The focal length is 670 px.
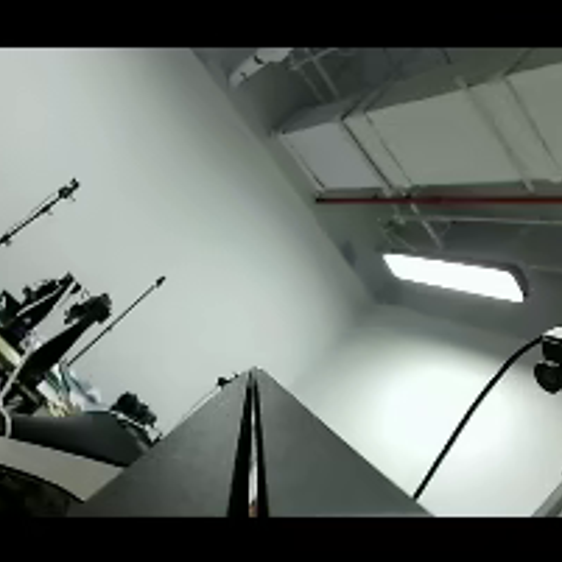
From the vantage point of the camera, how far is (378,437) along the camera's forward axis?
4.238 m

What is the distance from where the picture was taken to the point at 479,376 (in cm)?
409.8

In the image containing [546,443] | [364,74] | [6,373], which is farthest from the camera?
[364,74]

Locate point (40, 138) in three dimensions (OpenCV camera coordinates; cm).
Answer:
(-149.9, -89.2, 413.7)

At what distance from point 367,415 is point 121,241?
201.6 centimetres

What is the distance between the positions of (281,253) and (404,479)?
1998 millimetres

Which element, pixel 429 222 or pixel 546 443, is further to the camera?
pixel 429 222

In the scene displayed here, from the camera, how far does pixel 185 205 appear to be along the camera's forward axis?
15.390 ft

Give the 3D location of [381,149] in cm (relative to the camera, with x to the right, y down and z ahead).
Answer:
(57.8, -75.6, 390.4)

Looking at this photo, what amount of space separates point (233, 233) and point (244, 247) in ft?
0.459

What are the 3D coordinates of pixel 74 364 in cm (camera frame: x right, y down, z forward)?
(-139.1, 56.5, 444.8)

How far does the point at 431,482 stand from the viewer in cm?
365.2

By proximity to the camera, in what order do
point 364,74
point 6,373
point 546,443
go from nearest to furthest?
point 6,373
point 546,443
point 364,74

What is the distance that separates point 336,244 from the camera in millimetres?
5386

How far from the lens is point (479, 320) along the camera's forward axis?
4.510 meters

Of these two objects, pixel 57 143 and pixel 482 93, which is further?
pixel 57 143

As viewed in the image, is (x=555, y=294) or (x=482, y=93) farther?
(x=555, y=294)

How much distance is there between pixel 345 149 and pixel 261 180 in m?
0.924

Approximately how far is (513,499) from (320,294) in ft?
8.006

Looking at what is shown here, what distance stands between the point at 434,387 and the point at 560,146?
1939 millimetres

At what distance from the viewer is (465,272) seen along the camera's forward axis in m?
3.858

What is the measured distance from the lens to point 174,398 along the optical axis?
4827 millimetres

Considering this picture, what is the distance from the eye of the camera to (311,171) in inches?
192.09
